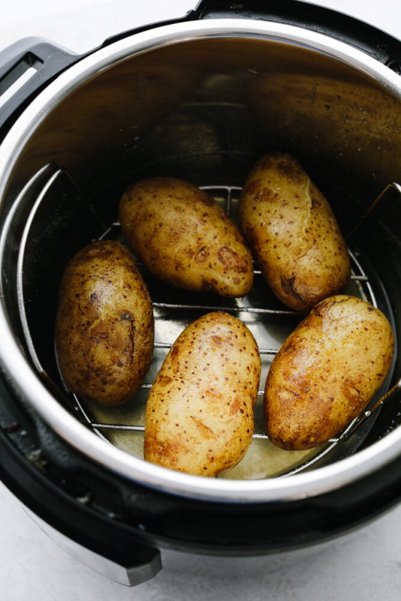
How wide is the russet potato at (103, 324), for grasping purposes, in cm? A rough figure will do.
6cm.
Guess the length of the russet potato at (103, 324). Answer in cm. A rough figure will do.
10cm.
